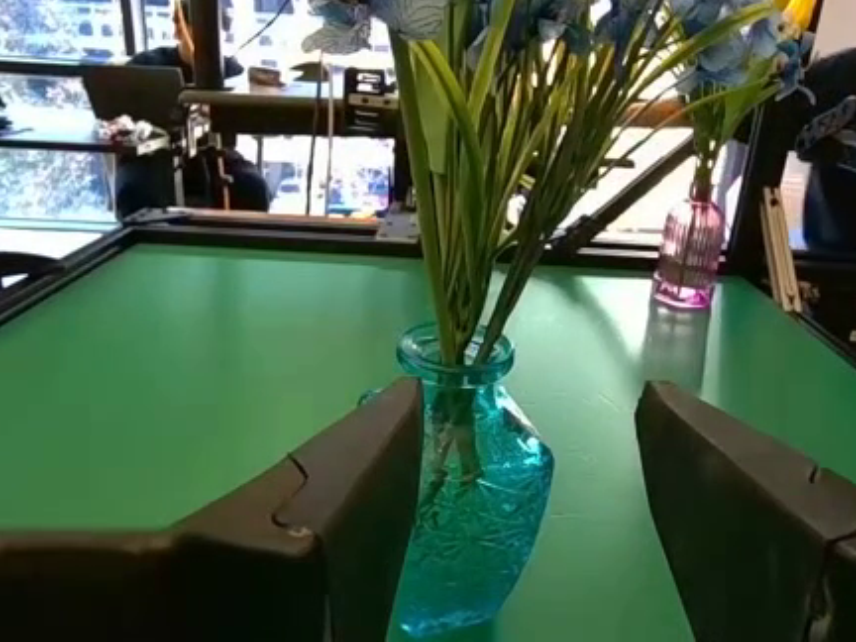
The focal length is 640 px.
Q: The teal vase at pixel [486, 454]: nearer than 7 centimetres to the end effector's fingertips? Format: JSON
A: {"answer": false}
